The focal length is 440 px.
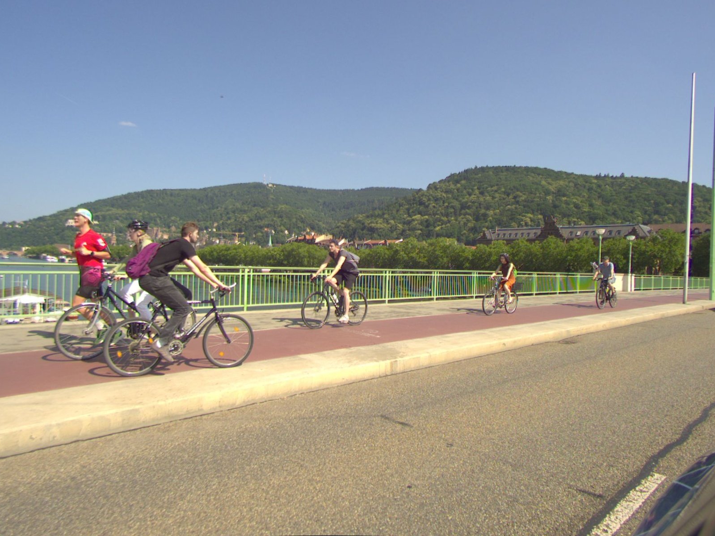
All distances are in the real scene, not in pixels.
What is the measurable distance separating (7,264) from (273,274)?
537 cm

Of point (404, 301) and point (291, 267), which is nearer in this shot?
point (291, 267)

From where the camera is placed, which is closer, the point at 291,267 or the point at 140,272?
the point at 140,272

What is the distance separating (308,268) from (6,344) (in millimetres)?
6921

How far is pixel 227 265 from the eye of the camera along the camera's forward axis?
10.1 metres

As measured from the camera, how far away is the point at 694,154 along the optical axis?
20.4 metres

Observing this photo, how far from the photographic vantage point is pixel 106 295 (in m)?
5.39

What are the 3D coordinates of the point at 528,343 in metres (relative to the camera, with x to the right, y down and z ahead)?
(3.37, 1.43, 9.02)

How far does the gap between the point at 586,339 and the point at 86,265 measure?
980cm

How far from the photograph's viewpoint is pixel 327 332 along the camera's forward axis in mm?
7974

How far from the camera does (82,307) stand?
524cm

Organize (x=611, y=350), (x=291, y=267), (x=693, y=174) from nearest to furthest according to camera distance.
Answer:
(x=611, y=350), (x=291, y=267), (x=693, y=174)

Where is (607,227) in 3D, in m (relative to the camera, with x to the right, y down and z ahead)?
(14.05, -2.20, 25.88)

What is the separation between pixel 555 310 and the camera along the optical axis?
46.0ft

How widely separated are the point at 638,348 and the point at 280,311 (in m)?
7.52

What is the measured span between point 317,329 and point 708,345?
26.5 ft

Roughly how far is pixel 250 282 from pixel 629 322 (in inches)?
420

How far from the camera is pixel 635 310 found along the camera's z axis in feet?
50.2

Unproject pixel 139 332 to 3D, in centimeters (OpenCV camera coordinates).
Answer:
(-245, 70, 485)

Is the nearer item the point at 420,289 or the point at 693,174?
the point at 420,289

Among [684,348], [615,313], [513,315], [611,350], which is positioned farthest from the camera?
[615,313]

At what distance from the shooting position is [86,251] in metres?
5.84

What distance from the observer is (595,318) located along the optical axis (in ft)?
41.1
